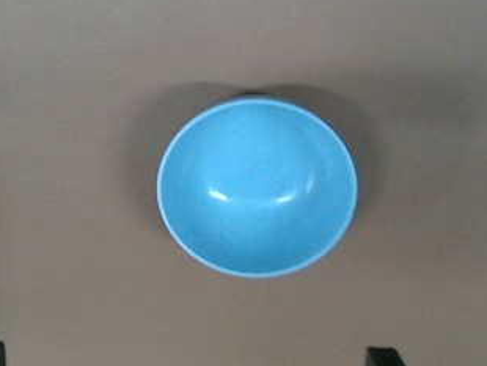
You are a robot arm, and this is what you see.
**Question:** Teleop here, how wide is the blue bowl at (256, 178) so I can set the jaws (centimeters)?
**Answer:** Around 13.3 cm, I'd say.

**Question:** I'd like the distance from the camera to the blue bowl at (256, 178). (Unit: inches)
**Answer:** The blue bowl at (256, 178) sits about 18.1 in away.

